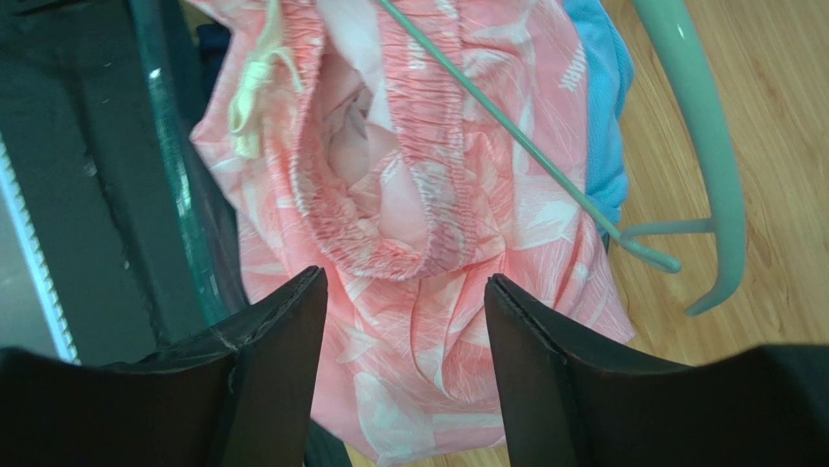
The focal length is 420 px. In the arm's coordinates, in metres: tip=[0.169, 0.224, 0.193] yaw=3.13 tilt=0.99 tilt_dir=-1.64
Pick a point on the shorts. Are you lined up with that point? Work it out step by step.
Shorts: pixel (428, 331)
Where the gripper would land if lowered straight down: (397, 278)
Gap right in the image: about 0.013 m
Gap up in the image: about -0.025 m
Image right, in the arm's axes = (cos(yaw), sin(yaw)) = (cos(3.13), sin(3.13)) = (-1.000, 0.012)
Image up, in the arm's axes = (-sin(yaw), cos(yaw)) = (-0.012, -1.000)
Move = gap right * image right + gap up * image up = 0.013 * (-1.000, 0.012) + (-0.025) * (-0.012, -1.000) = (-0.013, 0.025) m
Goal = tip + move = (0.169, 0.224) + (-0.013, 0.025) = (0.156, 0.249) m
Distance to move = sqrt((-0.013)^2 + 0.025^2) = 0.028 m
Lined up (within 0.02 m)? 0.028 >= 0.02, so no
